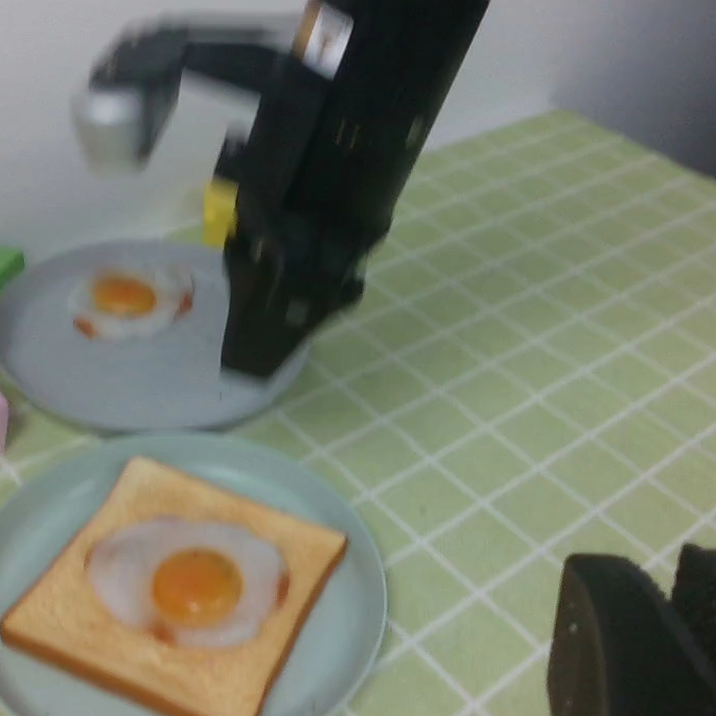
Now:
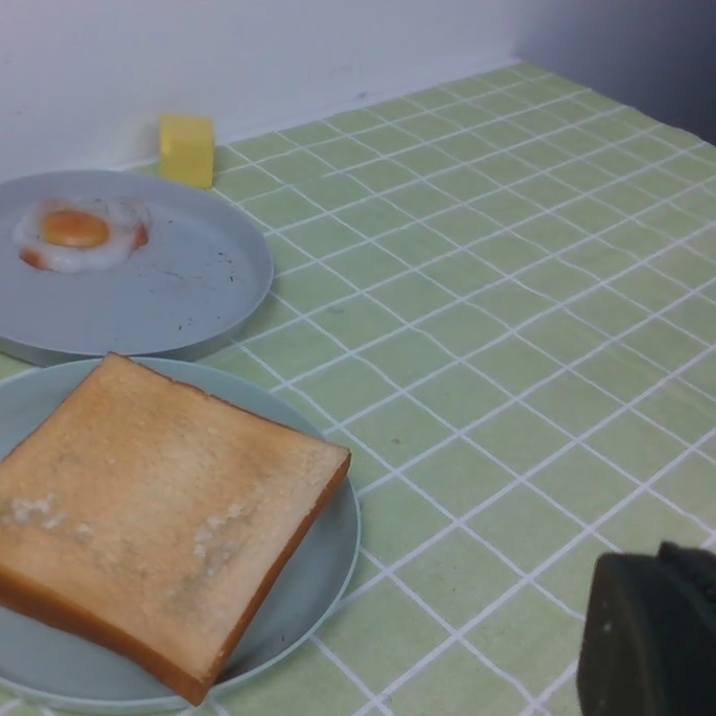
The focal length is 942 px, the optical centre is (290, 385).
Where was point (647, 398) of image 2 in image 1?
[664, 467]
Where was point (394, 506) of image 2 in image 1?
[419, 576]
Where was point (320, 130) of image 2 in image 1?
hidden
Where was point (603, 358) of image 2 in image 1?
[623, 424]
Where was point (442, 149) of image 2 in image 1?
[474, 205]
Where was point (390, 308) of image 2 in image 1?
[419, 373]
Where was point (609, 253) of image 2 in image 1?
[634, 314]
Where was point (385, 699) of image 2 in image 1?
out of view
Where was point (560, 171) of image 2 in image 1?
[589, 227]
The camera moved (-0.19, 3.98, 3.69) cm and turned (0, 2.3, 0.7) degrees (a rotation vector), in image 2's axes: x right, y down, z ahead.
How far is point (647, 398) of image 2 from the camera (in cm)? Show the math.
Same point in image 1: (664, 467)
Lens distortion: small
With the camera's turn undone = (664, 467) rotated by (0, -2.3, -0.7) degrees = (622, 461)
Disparity in y = 461 - 398 = 63 px
Pixels from centre = 461 - 385 = 76 px
Depth = (focal length · move down - pixels from centre · move ahead) / disparity = (942 · 3.98 - 76 · 3.69) / 63 = (3749.16 - 280.44) / 63 = 3468.72 / 63 = 55.1 cm
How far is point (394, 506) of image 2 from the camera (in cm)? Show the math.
Same point in image 1: (419, 576)
Lens distortion: small
With the camera's turn undone = (419, 576) rotated by (0, -2.3, -0.7) degrees = (383, 574)
Disparity in y = 574 - 506 = 68 px
Pixels from centre = 574 - 385 = 189 px
Depth = (focal length · move down - pixels from centre · move ahead) / disparity = (942 · 3.98 - 189 · 3.69) / 68 = (3749.16 - 697.41) / 68 = 3051.75 / 68 = 44.9 cm
